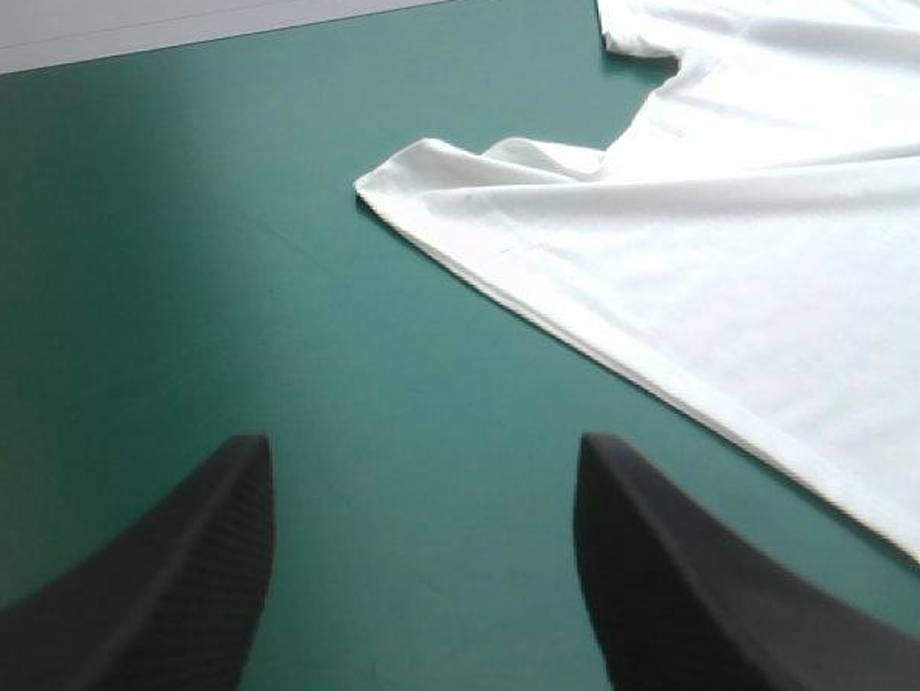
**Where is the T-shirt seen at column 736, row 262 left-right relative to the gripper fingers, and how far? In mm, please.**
right by 196

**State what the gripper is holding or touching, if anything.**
nothing

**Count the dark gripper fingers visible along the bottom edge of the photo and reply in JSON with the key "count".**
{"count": 2}

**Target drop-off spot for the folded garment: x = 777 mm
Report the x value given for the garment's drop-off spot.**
The drop-off spot's x value is 777 mm.

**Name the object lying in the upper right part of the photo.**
a white T-shirt

